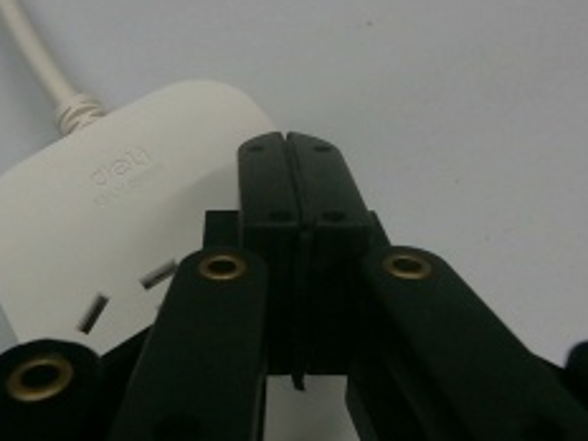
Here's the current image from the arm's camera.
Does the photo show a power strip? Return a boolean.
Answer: True
